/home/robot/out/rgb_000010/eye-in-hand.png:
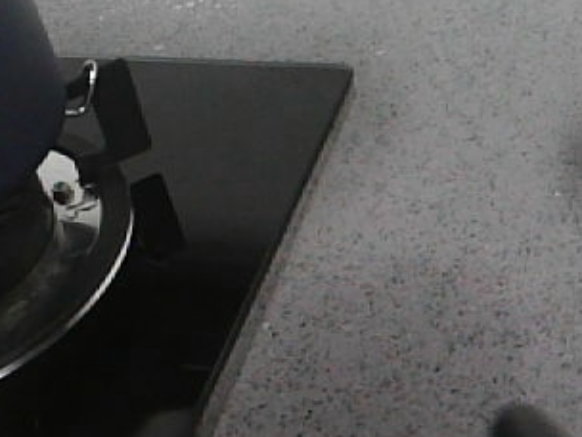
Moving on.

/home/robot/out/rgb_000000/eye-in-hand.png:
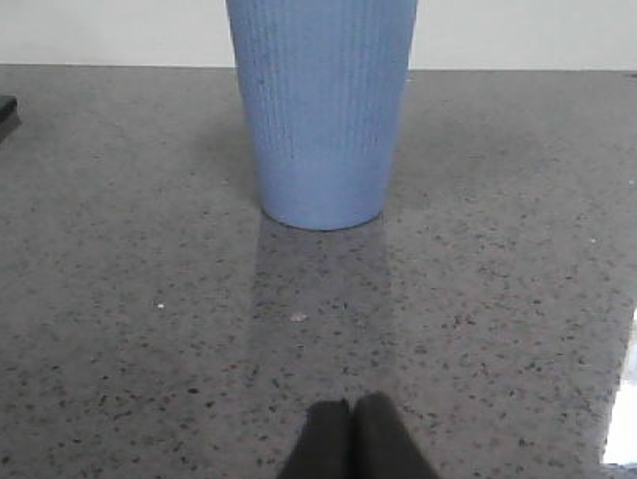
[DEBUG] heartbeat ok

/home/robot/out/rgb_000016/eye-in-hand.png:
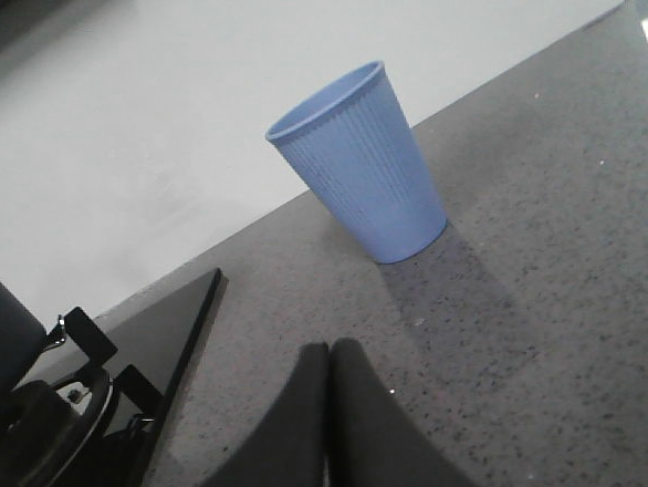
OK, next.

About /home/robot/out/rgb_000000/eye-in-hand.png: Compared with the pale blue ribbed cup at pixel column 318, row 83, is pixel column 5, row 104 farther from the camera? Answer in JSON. {"estimate": true}
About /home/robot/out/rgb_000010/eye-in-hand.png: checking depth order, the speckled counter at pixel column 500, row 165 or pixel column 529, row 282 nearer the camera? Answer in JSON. {"estimate": "pixel column 529, row 282"}
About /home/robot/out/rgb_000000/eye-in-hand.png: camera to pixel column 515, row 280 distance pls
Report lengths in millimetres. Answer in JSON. {"estimate_mm": 297}
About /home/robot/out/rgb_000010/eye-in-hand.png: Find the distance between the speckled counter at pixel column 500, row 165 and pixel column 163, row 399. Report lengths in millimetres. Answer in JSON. {"estimate_mm": 185}
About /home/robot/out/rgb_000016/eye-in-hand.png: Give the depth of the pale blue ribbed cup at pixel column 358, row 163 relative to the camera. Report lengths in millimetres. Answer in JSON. {"estimate_mm": 299}
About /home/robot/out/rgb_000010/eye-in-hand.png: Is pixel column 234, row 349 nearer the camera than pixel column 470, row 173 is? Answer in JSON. {"estimate": true}
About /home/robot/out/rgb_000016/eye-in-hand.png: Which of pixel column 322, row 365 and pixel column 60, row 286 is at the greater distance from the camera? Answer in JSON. {"estimate": "pixel column 60, row 286"}
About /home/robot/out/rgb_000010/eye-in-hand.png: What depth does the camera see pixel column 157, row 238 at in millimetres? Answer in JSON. {"estimate_mm": 412}
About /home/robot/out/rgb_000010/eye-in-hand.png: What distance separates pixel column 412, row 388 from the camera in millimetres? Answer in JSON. {"estimate_mm": 336}
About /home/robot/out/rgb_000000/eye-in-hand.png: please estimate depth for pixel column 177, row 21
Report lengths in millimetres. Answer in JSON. {"estimate_mm": 556}
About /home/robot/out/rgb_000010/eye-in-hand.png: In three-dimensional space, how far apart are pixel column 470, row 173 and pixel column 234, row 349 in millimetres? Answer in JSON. {"estimate_mm": 137}
